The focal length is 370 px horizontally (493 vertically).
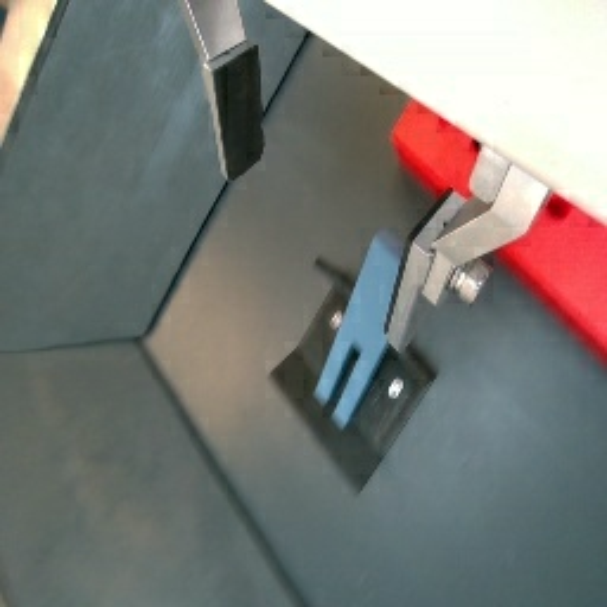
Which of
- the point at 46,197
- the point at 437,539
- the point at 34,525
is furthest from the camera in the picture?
the point at 46,197

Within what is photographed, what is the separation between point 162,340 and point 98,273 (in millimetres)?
97

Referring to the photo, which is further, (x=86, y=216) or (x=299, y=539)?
(x=86, y=216)

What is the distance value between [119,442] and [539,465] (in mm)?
424

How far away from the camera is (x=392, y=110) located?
1.227 feet

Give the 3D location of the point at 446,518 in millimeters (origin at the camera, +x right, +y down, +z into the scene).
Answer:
(136, 146, 332)

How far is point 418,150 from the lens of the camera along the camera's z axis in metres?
0.31

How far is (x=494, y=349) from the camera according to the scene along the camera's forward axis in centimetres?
32.5

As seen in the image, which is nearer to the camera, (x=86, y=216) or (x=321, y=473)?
(x=321, y=473)

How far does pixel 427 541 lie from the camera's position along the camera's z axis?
33.7cm

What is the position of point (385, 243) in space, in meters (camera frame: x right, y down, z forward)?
(0.063, -0.032, 0.265)

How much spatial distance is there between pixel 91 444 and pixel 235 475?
6.58 inches

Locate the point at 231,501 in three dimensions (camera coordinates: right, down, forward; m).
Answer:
(-0.073, 0.167, 0.413)

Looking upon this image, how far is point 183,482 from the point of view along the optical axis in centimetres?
41.4

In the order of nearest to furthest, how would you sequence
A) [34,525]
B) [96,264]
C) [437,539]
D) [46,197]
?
1. [437,539]
2. [34,525]
3. [46,197]
4. [96,264]

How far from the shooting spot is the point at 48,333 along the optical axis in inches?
18.17

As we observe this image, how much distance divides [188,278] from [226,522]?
8.71 inches

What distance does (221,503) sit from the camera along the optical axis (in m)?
0.41

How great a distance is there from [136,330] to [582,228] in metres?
0.47

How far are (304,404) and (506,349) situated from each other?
0.18 meters

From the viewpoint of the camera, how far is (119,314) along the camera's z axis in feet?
1.54

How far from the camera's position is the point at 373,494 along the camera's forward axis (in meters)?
0.36

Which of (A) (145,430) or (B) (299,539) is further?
(A) (145,430)
